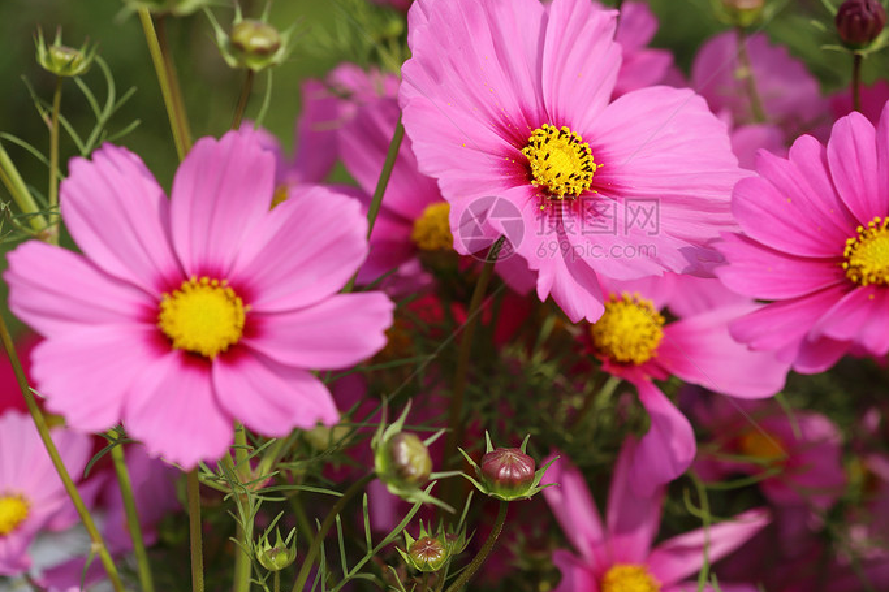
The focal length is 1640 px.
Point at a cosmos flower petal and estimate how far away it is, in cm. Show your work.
Pixel: (120, 219)
Endpoints: (86, 160), (162, 293)
Apparent size = sqrt((162 - 86)^2 + (293 - 160)^2) = 153 px
Real size: about 2.9 cm
Depth = focal length * real size / apparent size = 1640 * 2.9 / 153 = 31.1 cm
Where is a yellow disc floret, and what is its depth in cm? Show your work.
Pixel: (202, 316)
Endpoints: (159, 311), (244, 322)
Apparent size = sqrt((244 - 159)^2 + (322 - 311)^2) = 86 px
Real size: about 1.6 cm
Depth = focal length * real size / apparent size = 1640 * 1.6 / 86 = 30.5 cm
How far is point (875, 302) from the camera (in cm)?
33.2
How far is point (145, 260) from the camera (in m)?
0.31
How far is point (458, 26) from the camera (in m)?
0.34
